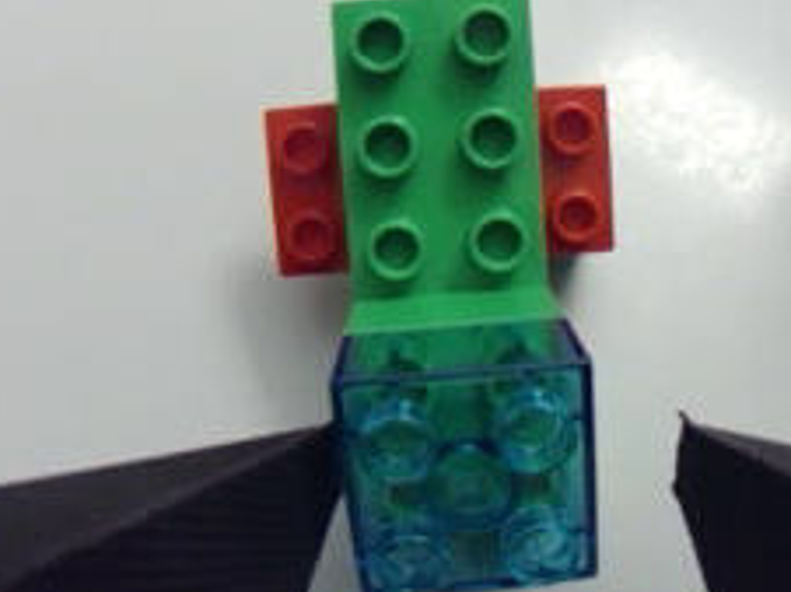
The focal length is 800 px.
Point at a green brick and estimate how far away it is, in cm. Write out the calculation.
Position in the image: (435, 50)
Opposite edges: (341, 166), (537, 154)
Size in the image = sqrt((537 - 341)**2 + (166 - 154)**2) = 196 px
Physical size ~ 3.0 cm
Distance from the camera = focal length * physical size / size in the image = 800 * 3.0 / 196 = 12.2 cm
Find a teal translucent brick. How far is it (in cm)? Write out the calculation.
Position in the image: (463, 401)
Opposite edges: (346, 468), (590, 448)
Size in the image = sqrt((590 - 346)**2 + (468 - 448)**2) = 245 px
Physical size ~ 3.1 cm
Distance from the camera = focal length * physical size / size in the image = 800 * 3.1 / 245 = 10.1 cm
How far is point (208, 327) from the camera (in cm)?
16.3
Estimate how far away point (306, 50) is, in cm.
18.9
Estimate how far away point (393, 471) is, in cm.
9.4
